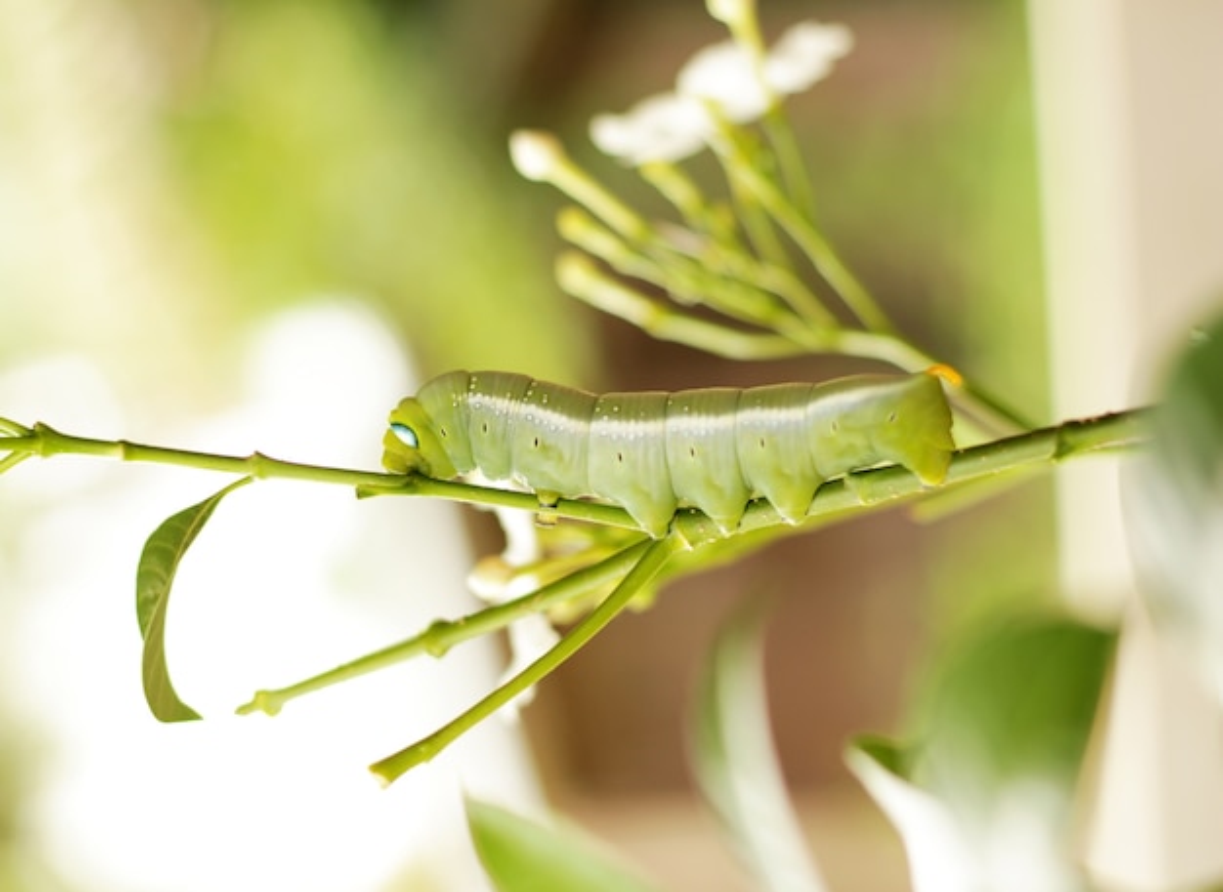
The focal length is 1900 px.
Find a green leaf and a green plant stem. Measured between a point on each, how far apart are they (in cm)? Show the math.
Green leaf: at (159, 600), depth: about 22.0 cm
Green plant stem: at (454, 631), depth: about 21.7 cm
Gap across the image: about 3.4 cm
Depth gap = 22.0 - 21.7 = 0.3 cm
Straight-line distance = sqrt(gap across the image^2 + depth gap^2) = sqrt(3.4^2 + 0.3^2) = 3.4 cm
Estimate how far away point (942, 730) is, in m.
0.243
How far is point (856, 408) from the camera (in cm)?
24.8
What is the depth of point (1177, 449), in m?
0.192
